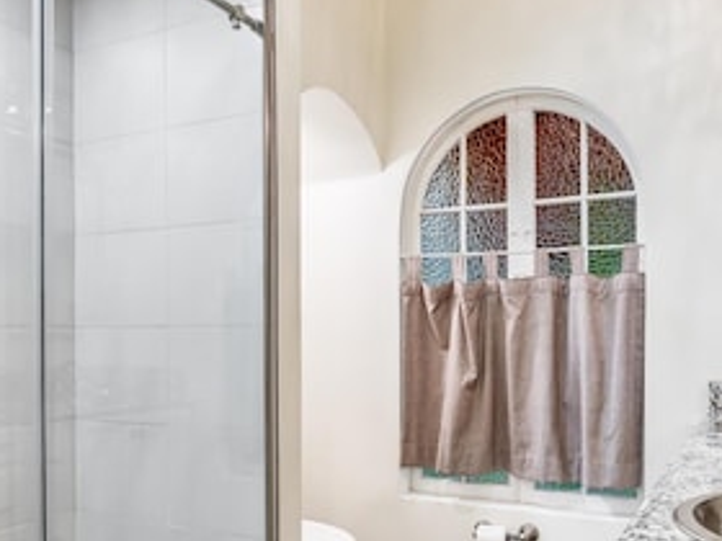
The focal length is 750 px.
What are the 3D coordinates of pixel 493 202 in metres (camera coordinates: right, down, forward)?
(0.50, -0.25, 2.93)

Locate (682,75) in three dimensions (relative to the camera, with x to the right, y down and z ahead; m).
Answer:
(1.07, -0.63, 2.63)

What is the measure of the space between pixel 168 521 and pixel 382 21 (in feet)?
6.93

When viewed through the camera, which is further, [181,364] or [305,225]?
[305,225]

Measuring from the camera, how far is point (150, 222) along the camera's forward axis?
7.30 ft

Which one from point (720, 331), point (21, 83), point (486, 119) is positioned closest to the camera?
point (21, 83)

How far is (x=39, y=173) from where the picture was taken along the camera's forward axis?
6.25 ft

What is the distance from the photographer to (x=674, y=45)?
265 cm

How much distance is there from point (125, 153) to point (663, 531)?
1780 millimetres

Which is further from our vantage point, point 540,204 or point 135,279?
point 540,204

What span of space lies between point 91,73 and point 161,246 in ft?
1.68

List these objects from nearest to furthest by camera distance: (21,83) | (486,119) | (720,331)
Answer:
(21,83) → (720,331) → (486,119)

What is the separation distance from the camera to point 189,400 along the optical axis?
219cm

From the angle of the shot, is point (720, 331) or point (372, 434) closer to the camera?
point (720, 331)

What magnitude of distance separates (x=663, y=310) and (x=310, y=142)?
1.47 meters

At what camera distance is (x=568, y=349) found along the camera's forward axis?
8.90 feet

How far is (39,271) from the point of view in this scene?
1826 millimetres

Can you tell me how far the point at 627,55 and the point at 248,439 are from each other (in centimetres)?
184

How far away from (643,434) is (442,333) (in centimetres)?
81

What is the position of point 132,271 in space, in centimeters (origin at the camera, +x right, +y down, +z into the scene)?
(-67, 1, 219)

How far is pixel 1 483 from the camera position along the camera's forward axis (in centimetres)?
205

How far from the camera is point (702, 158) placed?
8.42 feet

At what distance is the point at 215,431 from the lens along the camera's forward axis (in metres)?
2.16
